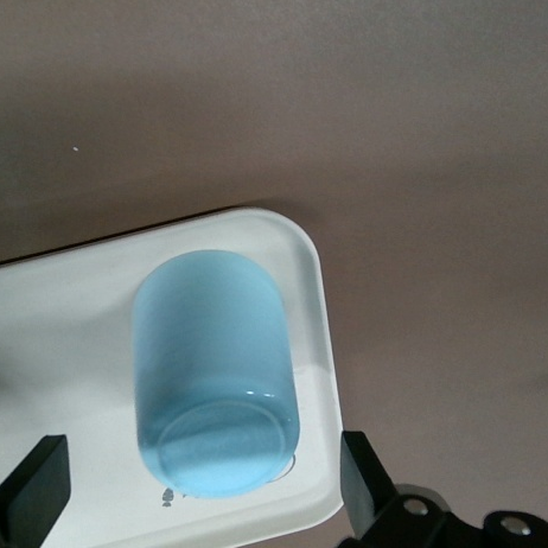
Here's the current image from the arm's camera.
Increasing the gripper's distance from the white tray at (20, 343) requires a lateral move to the right.
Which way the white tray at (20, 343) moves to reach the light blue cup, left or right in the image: right.
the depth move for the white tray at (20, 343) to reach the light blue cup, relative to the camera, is closer
